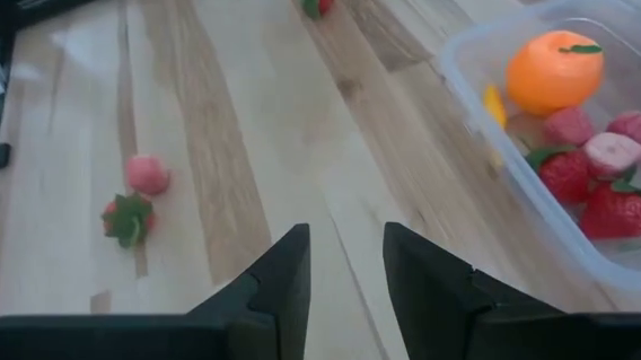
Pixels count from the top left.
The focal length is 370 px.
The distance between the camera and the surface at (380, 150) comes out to 269 mm.
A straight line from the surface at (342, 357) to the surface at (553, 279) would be 127 mm long.
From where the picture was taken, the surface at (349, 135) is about 280 mm away.
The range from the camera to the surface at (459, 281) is 69 mm.
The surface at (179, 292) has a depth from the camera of 243 mm.
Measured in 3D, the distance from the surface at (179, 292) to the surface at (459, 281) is 218 mm.
